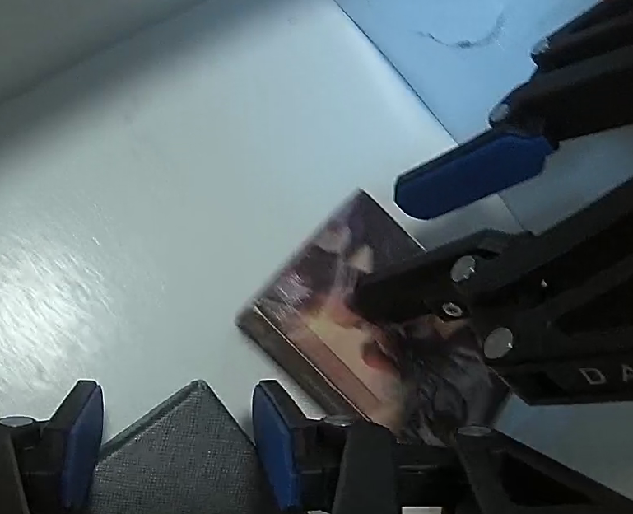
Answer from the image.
Seen from the camera, pixel (44, 284) lies at a depth of seventeen centimetres.
Pixel (172, 347) has a depth from the camera of eighteen centimetres.
The camera sees pixel (171, 94) at a depth of twenty centimetres.
Seen from the camera, pixel (290, 330) lies at a depth of seventeen centimetres.
The image puts pixel (8, 36) at a depth of fifteen centimetres.
From the camera's viewpoint, the farther of pixel (527, 301) and pixel (258, 231) is pixel (258, 231).
